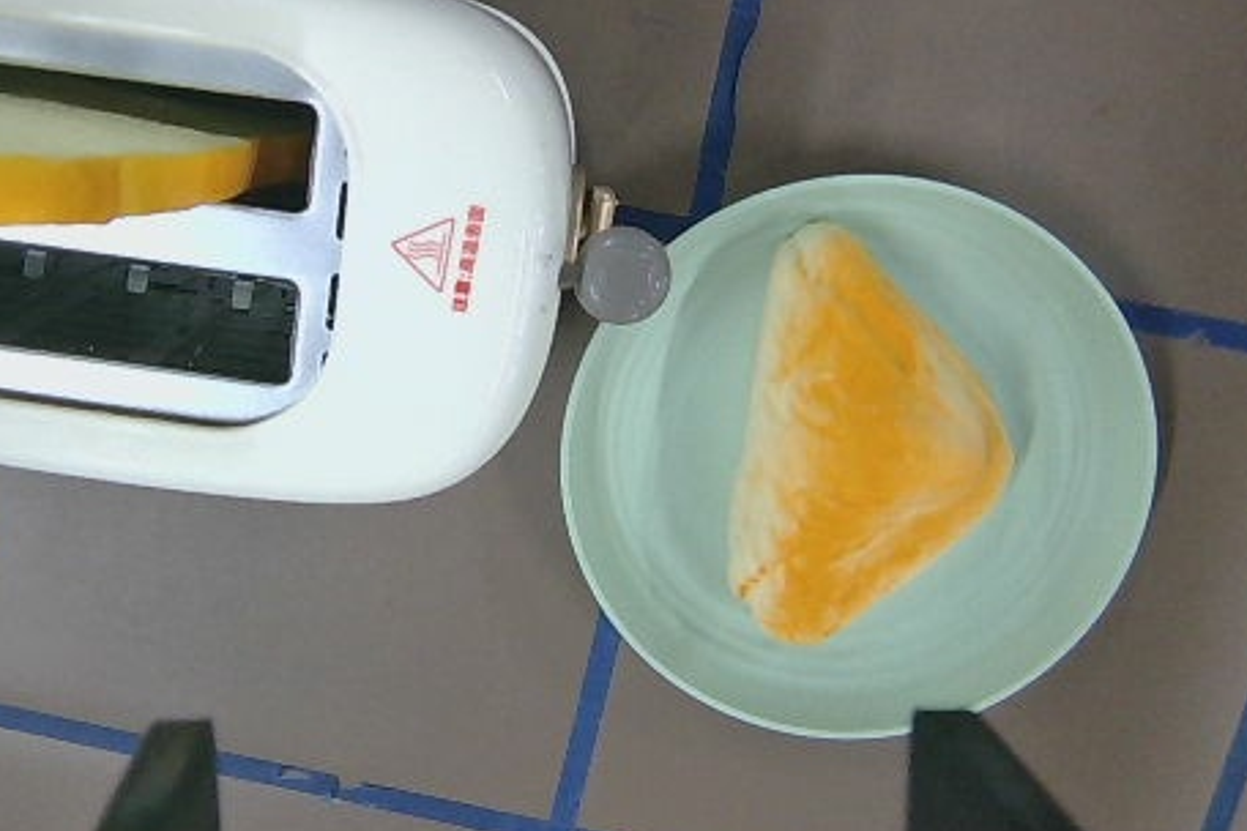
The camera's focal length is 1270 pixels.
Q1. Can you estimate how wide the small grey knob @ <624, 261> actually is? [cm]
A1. Somewhere near 2.2 centimetres.

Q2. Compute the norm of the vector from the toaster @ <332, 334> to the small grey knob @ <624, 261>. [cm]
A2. About 7.2 centimetres, straight-line.

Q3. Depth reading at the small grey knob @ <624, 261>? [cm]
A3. I'd say 30.4 centimetres.

